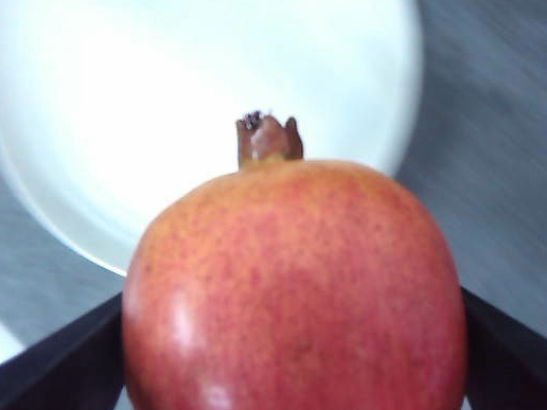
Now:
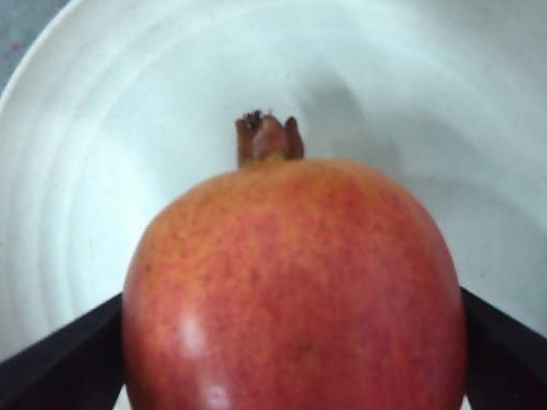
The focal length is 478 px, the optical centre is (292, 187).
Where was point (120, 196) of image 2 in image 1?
[80, 52]
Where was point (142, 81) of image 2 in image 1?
out of view
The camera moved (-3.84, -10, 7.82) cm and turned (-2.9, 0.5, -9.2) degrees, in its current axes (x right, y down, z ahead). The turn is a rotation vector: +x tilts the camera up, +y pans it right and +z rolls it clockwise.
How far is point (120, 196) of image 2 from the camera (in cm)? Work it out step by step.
Same point in image 1: (80, 52)
Lens distortion: small
With the camera's turn undone = (80, 52) rotated by (2.9, -0.5, 9.2) degrees = (98, -8)
Shift in y = -8 - 196 = -204 px
Pixels from centre = -8 - 187 = -195 px
Depth = (focal length * move down - pixels from centre * move ahead) / shift = (478 * (-10) - (-195) * 7.82) / (-204) = (-4780 - (-1524.9)) / (-204) = -3255.1 / (-204) = 16.0 cm
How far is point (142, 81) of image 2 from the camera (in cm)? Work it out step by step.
Same point in image 1: out of view, so can't triangulate
Depth by eye ~ 15.3 cm
